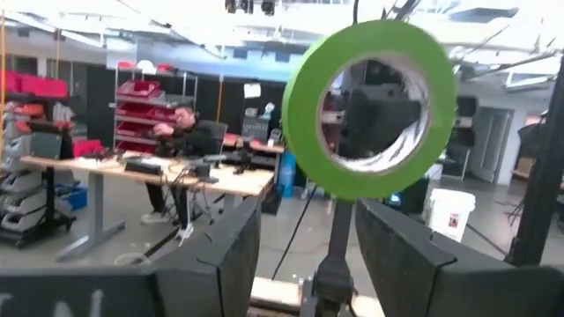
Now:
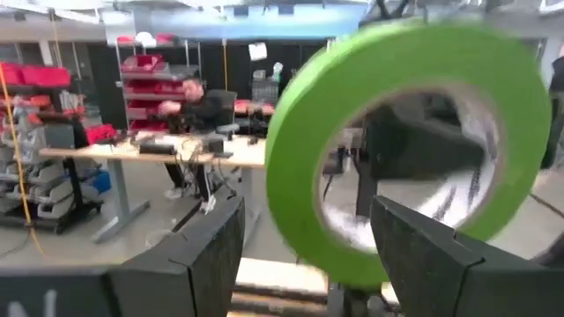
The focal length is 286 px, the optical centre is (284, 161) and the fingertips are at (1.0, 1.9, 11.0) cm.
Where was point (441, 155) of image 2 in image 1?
[396, 115]
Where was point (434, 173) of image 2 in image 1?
[394, 132]
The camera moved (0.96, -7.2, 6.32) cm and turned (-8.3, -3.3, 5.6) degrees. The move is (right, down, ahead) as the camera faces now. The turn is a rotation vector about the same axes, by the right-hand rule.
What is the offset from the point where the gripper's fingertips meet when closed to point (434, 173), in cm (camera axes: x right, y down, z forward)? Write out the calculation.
Match in image 1: (394, 132)
Lens distortion: small
With the camera's turn undone = (394, 132) rotated by (8.3, 3.3, -5.6) degrees = (411, 76)
Parallax in y = 76 − 173 = -97 px
Pixels from centre = 76 − 161 = -85 px
Depth = (focal length × move down − pixels from centre × move ahead) ÷ parallax = (286 × (-7.2) − (-85) × 6.32) ÷ (-97) = (-2059.2 − (-537.2)) ÷ (-97) = -1522 ÷ (-97) = 15.7 cm
Right of the camera = (x − centre x) × depth ÷ focal length = (434 − 284) × 15.7 ÷ 286 = 8.2 cm
Down from the camera = (y − centre y) × depth ÷ focal length = (173 − 161) × 15.7 ÷ 286 = 0.7 cm
Offset = (right, down, depth) − fingertips = (8.2, 0.7, 15.7) − (1.0, 1.9, 11.0) = (7.2, -1.2, 4.7) cm
Between the fingers? no
